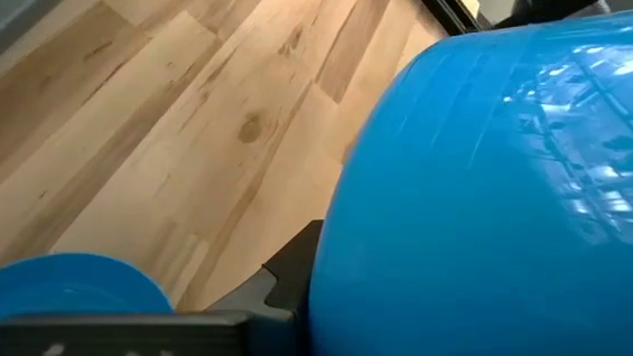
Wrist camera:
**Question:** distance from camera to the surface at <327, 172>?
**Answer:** Its depth is about 383mm.

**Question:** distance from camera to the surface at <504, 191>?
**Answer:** Its depth is about 51mm.

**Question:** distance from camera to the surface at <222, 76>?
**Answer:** Its depth is about 335mm.

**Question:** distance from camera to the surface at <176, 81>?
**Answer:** Its depth is about 308mm.

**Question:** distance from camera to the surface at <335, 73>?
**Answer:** Its depth is about 427mm.

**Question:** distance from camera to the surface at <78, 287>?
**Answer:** Its depth is about 231mm.

